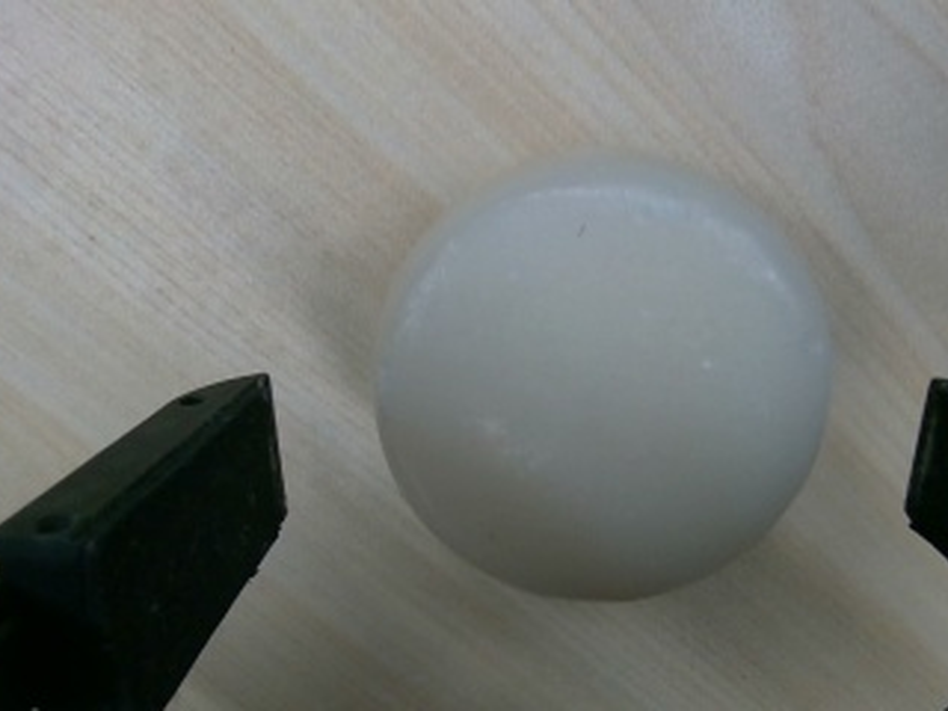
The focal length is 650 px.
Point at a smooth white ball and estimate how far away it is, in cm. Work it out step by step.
Location: (608, 356)
Opposite edges: (379, 355), (827, 399)
Span in the image = √((827 - 379)² + (399 - 355)²) = 450 px
Real span ≈ 6.1 cm
Distance from the camera = focal length · real span / span in the image = 650 · 6.1 / 450 = 8.8 cm
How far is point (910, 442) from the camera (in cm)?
12.6
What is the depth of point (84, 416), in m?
0.12
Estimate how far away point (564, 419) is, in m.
0.08
